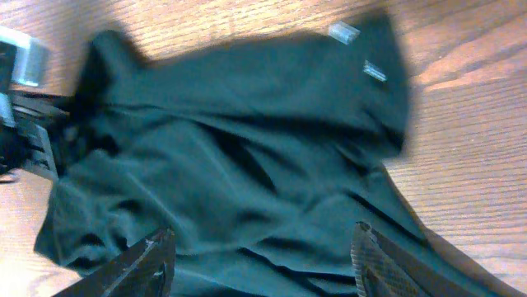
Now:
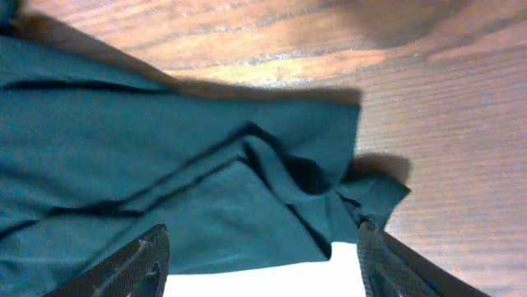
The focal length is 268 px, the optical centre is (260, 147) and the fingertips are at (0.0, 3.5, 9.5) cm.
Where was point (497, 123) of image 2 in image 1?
[482, 138]
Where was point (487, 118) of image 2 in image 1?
[473, 134]
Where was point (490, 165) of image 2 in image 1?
[478, 171]
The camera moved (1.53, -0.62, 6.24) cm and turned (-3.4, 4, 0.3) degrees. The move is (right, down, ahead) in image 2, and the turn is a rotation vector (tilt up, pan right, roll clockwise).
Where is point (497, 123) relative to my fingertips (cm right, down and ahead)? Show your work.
Match in image 1: (482, 138)
Lens distortion: small
Without the rotation = (482, 138) rotated by (3.4, -4, -0.3) degrees = (453, 122)
Parallax in x = 453 - 497 = -44 px
Pixels from centre = 453 - 260 = 193 px
Depth = (focal length * move right - pixels from centre * move ahead) / parallax = (268 * 1.53 - 193 * 6.24) / (-44) = (410.04 - 1204.32) / (-44) = -794.28 / (-44) = 18.1 cm
Right of the camera ~ 16.2 cm
Down from the camera ~ -1.6 cm
From the fingertips = (right, down, depth) - fingertips = (16.2, -1.6, 18.1) - (0.0, 3.5, 9.5) = (16.2, -5.1, 8.6) cm
Would the fingertips close on that exact spot? no
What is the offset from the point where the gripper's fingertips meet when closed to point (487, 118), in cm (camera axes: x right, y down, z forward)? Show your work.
Match in image 1: (473, 134)
Lens distortion: small
Without the rotation = (473, 134) rotated by (3.4, -4, -0.3) degrees = (445, 118)
Parallax in x = 445 - 487 = -42 px
Pixels from centre = 445 - 260 = 185 px
Depth = (focal length * move right - pixels from centre * move ahead) / parallax = (268 * 1.53 - 185 * 6.24) / (-42) = (410.04 - 1154.4) / (-42) = -744.36 / (-42) = 17.7 cm
Right of the camera ~ 15.2 cm
Down from the camera ~ -1.9 cm
From the fingertips = (right, down, depth) - fingertips = (15.2, -1.9, 17.7) - (0.0, 3.5, 9.5) = (15.2, -5.4, 8.2) cm
Would the fingertips close on that exact spot? no
